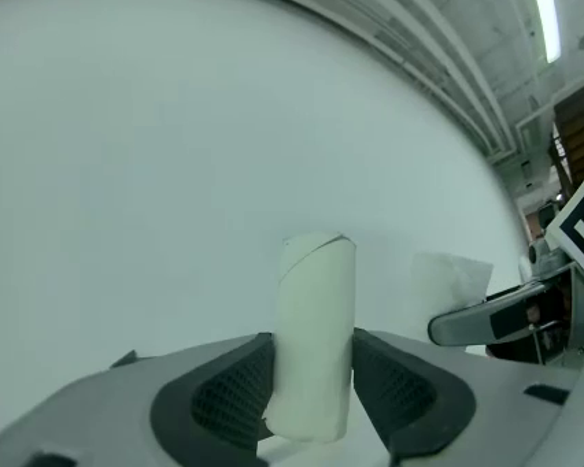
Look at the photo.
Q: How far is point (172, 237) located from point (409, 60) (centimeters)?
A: 198.3 centimeters
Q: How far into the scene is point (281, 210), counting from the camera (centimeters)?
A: 36.4 centimeters
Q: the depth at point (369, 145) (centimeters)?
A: 59.4 centimeters
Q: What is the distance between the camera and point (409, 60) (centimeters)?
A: 120.3 centimeters
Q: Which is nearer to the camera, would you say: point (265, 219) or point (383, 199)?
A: Point (265, 219)
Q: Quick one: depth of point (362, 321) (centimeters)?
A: 35.7 centimeters
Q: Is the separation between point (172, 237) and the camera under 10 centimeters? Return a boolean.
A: False
